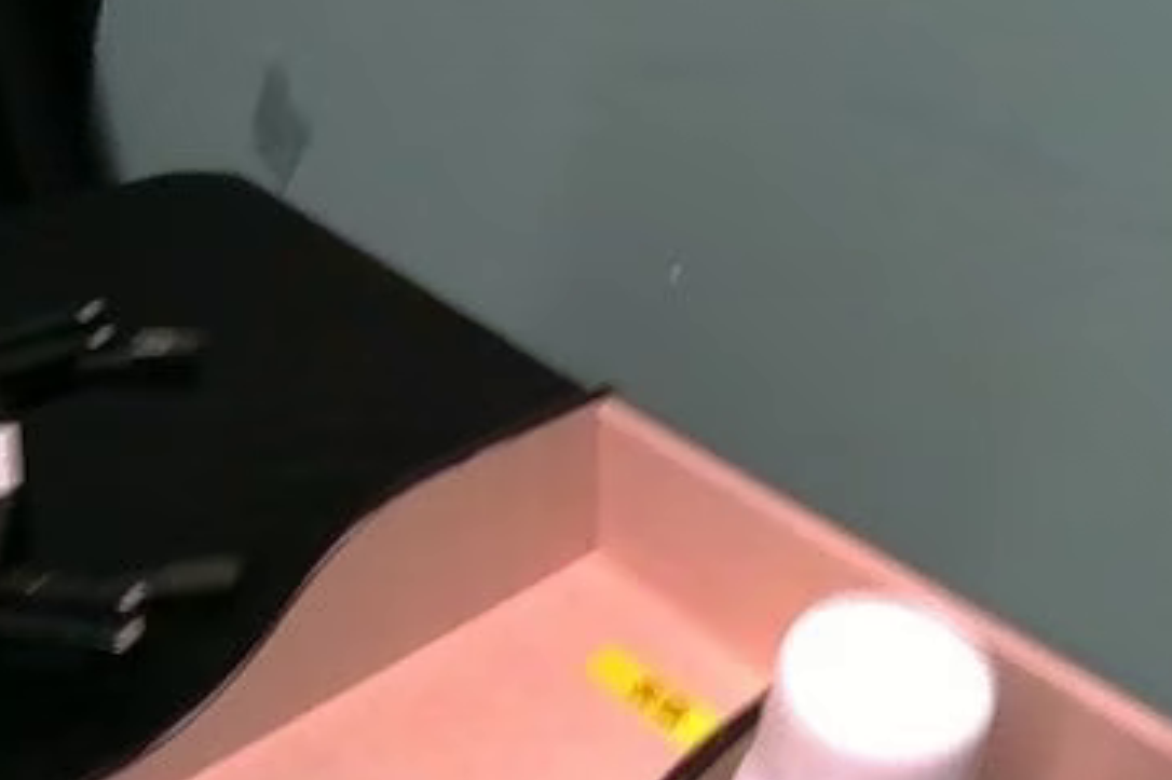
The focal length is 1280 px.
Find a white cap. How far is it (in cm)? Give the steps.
Location: (879, 710)
Edges: (772, 687), (977, 747)
Size in the image = sqrt((977 - 772)^2 + (747 - 687)^2) = 214 px
True size: about 3.2 cm
Depth = focal length * true size / size in the image = 1280 * 3.2 / 214 = 19.1 cm
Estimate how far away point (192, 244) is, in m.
0.744
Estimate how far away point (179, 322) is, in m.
0.670
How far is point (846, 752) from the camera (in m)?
0.191
